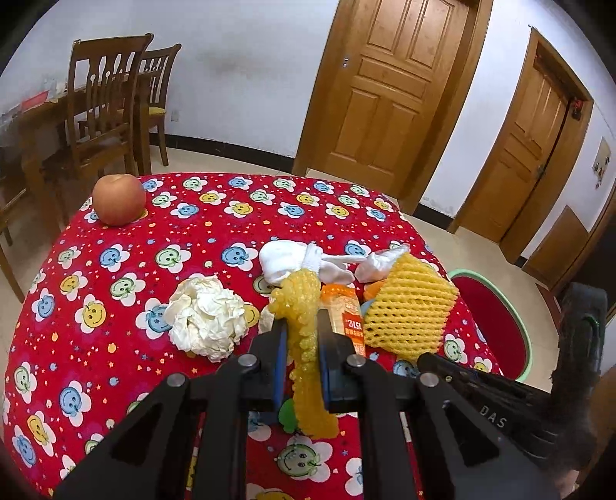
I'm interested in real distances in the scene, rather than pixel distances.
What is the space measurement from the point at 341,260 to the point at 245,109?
1682mm

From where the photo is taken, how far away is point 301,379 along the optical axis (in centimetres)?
10.0

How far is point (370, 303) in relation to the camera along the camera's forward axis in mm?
202

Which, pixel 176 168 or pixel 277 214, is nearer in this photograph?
pixel 277 214

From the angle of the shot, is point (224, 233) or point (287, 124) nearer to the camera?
point (224, 233)

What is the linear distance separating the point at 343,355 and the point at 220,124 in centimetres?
189.8

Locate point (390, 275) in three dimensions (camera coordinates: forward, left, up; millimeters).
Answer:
(200, -75, -18)

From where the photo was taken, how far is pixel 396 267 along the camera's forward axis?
199 mm

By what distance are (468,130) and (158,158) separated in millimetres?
2311

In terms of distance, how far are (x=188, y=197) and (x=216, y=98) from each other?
1.609m

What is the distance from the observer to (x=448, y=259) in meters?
1.401

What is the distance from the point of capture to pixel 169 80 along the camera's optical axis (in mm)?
1279

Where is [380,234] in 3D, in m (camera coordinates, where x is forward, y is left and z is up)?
(0.335, -0.111, 0.029)

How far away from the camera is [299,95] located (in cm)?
132.2

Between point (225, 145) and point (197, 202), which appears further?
point (225, 145)

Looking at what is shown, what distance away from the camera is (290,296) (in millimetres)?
115

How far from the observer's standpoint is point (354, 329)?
167mm

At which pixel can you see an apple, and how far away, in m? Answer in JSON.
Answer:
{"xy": [118, 199], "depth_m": 0.210}
